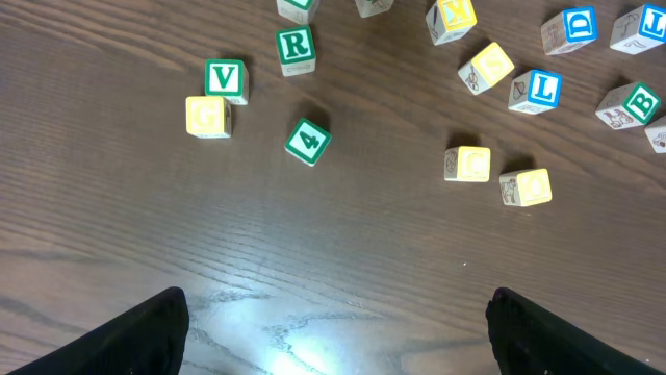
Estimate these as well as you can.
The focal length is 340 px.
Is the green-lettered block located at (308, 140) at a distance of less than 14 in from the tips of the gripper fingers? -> yes
